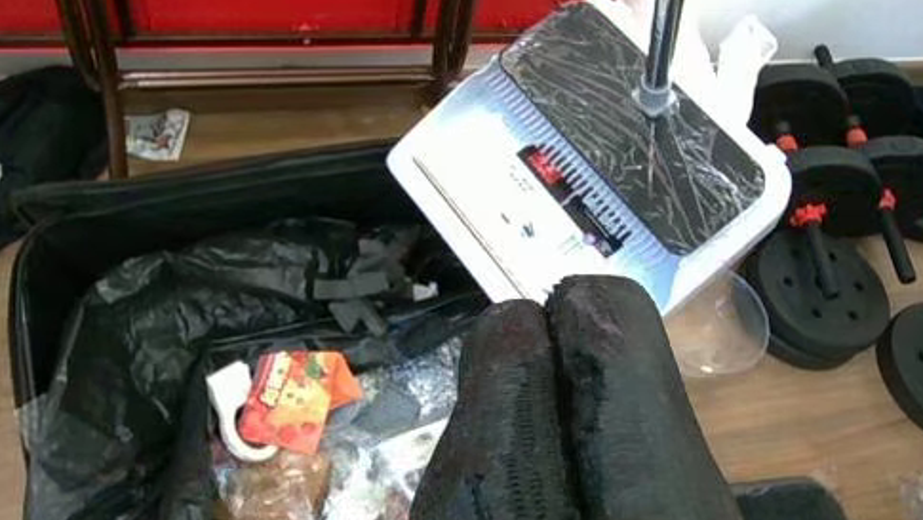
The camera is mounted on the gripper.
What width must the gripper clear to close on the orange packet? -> Looks like 7.8 cm.
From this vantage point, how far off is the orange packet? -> The depth is 70.3 cm.
